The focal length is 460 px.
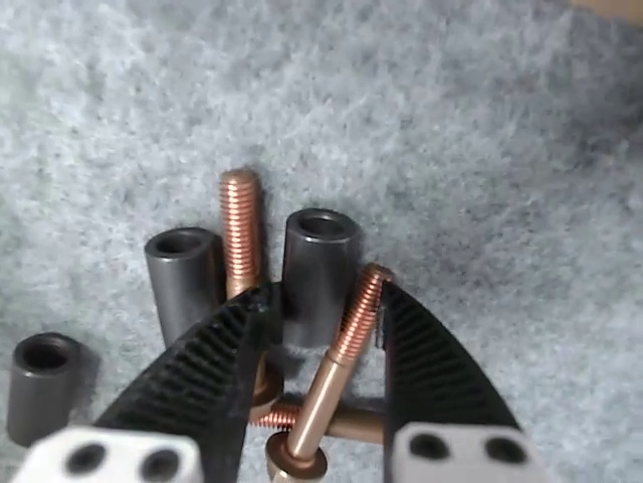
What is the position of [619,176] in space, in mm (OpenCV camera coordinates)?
(74, -14, 111)

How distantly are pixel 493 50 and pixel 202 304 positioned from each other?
3.60 inches

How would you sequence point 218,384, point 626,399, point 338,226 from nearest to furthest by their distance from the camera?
point 218,384 → point 338,226 → point 626,399

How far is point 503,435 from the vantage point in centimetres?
7.7

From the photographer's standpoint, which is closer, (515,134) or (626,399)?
(515,134)

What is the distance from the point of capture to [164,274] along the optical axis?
112mm

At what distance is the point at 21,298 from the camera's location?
13.5 centimetres

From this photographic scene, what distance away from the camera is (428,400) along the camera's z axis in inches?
3.44

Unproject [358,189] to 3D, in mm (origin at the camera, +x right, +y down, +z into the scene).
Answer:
(11, -12, 116)

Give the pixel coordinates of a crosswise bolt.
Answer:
[301,415]

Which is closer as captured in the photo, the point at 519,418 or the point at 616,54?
the point at 616,54

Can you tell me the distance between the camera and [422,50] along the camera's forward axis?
3.94 inches

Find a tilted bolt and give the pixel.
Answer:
(347, 338)

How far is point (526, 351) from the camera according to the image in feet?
0.451

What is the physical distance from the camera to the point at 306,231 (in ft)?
0.361

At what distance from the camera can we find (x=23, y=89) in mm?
107

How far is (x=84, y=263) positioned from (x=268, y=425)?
74 mm

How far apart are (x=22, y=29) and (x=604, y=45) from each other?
0.418 ft

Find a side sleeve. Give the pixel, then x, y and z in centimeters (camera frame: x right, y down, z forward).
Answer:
(184, 277), at (-3.2, 1.0, 11.2)

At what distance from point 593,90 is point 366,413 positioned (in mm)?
109
